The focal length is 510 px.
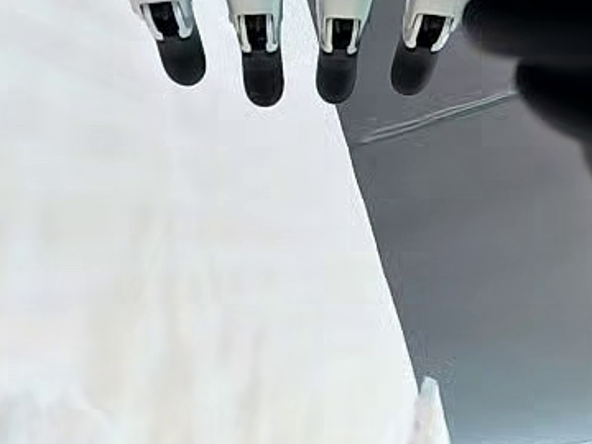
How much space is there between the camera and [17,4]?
0.297 metres

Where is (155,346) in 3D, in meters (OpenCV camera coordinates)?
(-0.083, 0.074, 0.318)

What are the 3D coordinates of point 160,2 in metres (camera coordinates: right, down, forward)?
(-0.038, -0.061, 0.145)

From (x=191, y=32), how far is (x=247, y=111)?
378 mm

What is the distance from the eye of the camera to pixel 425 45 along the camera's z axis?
0.550 feet

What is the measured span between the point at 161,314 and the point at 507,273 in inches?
44.24

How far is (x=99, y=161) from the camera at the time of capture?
12.67 inches

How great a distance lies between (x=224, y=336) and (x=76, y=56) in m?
0.213

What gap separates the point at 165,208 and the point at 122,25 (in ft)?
0.450

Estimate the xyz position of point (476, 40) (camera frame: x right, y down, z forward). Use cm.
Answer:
(2.7, -2.7, 7.5)

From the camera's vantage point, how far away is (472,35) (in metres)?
0.074

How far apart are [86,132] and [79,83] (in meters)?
0.033

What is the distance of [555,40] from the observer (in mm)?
64

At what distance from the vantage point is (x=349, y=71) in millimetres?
191

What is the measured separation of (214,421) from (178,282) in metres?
0.094

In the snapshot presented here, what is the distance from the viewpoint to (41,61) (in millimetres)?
303

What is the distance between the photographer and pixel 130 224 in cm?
33.1

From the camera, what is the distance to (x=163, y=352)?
32.4 centimetres
